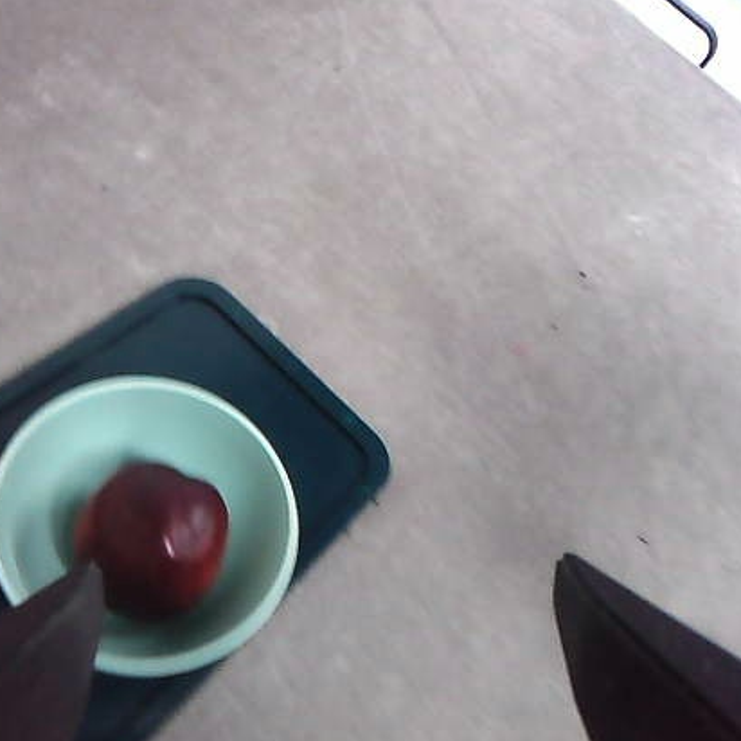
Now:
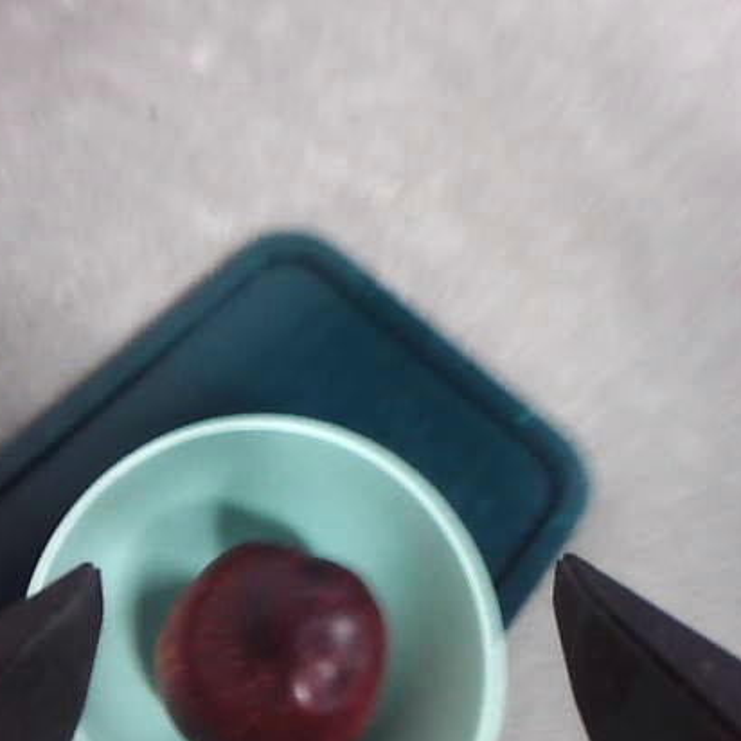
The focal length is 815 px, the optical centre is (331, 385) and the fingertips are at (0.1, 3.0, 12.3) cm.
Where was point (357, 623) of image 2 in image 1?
[208, 506]
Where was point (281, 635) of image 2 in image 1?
[159, 508]
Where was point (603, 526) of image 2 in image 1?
[400, 498]
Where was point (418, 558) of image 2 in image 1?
[254, 484]
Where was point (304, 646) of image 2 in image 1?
[173, 516]
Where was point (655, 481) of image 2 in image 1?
[440, 474]
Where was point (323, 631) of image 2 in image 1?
[186, 508]
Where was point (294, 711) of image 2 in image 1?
[164, 556]
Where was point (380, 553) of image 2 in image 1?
[231, 479]
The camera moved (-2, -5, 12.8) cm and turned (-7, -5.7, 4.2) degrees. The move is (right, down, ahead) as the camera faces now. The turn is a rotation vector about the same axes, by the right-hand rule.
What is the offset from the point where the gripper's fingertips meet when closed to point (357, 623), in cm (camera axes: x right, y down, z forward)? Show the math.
Match in image 1: (208, 506)
Lens distortion: small
Without the rotation = (208, 506) rotated by (7, 5.7, -4.2) degrees = (296, 410)
Disparity in y = 410 - 623 = -213 px
Pixels from centre = 410 - 385 = 25 px
Depth = (focal length * move down - pixels from centre * move ahead) / disparity = (815 * (-5) - 25 * 12.8) / (-213) = (-4075 - 320) / (-213) = -4395 / (-213) = 20.6 cm
Right of the camera = (x - centre x) * depth / focal length = (357 - 331) * 20.6 / 815 = 0.7 cm
Down from the camera = (y - centre y) * depth / focal length = (623 - 385) * 20.6 / 815 = 6.0 cm
Offset = (right, down, depth) - fingertips = (0.7, 6.0, 20.6) - (0.1, 3.0, 12.3) = (0.6, 3.0, 8.3) cm
Between the fingers? no
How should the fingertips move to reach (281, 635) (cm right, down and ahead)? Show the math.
Match in image 1: (159, 508)
Lens distortion: small
Without the rotation = (159, 508) rotated by (7, 5.7, -4.2) degrees = (249, 415)
Disparity in y = 415 - 635 = -220 px
Pixels from centre = 415 - 385 = 30 px
Depth = (focal length * move down - pixels from centre * move ahead) / disparity = (815 * (-5) - 30 * 12.8) / (-220) = (-4075 - 384) / (-220) = -4459 / (-220) = 20.3 cm
Right of the camera = (x - centre x) * depth / focal length = (281 - 331) * 20.3 / 815 = -1.2 cm
Down from the camera = (y - centre y) * depth / focal length = (635 - 385) * 20.3 / 815 = 6.2 cm
Offset = (right, down, depth) - fingertips = (-1.2, 6.2, 20.3) - (0.1, 3.0, 12.3) = (-1.3, 3.2, 8.0) cm
Between the fingers? no
